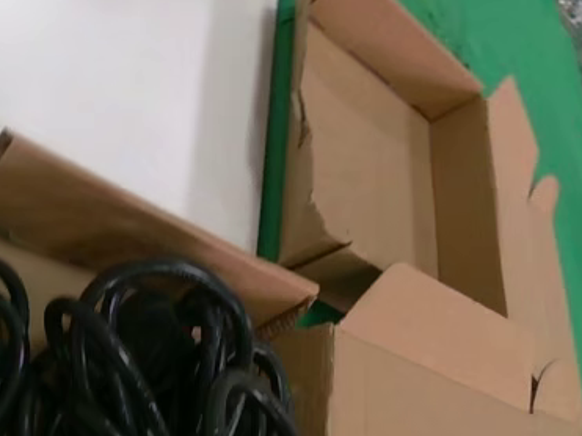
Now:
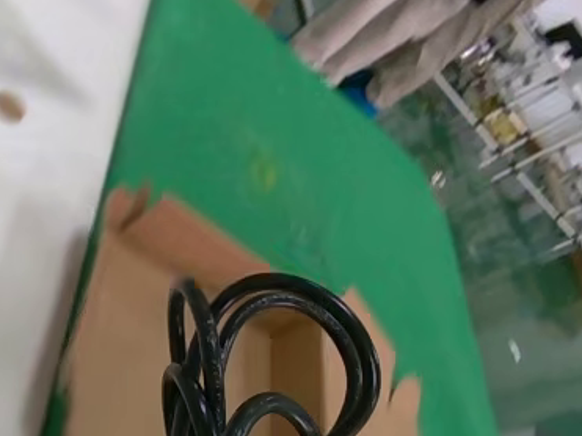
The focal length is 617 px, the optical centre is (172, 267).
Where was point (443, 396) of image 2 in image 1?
[573, 202]
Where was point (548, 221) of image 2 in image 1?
out of view
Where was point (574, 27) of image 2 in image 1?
out of view
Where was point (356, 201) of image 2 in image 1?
[491, 13]
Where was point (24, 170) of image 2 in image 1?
out of view
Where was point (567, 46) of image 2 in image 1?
out of view
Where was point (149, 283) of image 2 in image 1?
[330, 60]
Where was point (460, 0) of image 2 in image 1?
out of view
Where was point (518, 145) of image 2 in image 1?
out of view
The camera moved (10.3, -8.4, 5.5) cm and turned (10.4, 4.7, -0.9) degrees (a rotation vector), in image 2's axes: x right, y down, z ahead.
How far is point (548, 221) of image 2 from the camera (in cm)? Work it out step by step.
Match in image 1: out of view, so can't triangulate
Depth by eye ≈ 495.7 cm
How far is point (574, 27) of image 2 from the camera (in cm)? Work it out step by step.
Match in image 1: out of view, so can't triangulate
Depth by eye ≈ 382.7 cm
